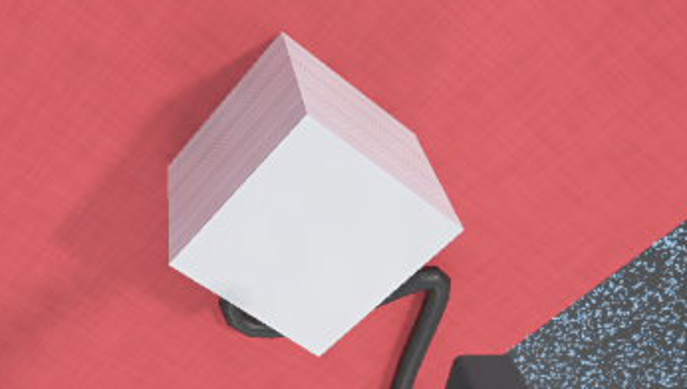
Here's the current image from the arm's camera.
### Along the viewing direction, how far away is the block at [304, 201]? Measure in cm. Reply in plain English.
The block at [304, 201] lies at roughly 19.0 centimetres from the camera.

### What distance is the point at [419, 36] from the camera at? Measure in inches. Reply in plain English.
Seen from the camera, the point at [419, 36] lies at a depth of 8.9 inches.

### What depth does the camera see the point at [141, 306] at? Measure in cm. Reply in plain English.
In this image, the depth of the point at [141, 306] is roughly 25.4 centimetres.

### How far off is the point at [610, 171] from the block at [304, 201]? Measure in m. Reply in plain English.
The real-world distance between the block at [304, 201] and the point at [610, 171] is approximately 0.104 metres.

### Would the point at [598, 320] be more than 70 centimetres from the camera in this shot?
Nope

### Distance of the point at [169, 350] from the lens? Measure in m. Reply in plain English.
Along the camera's viewing axis, the point at [169, 350] is 0.265 metres out.

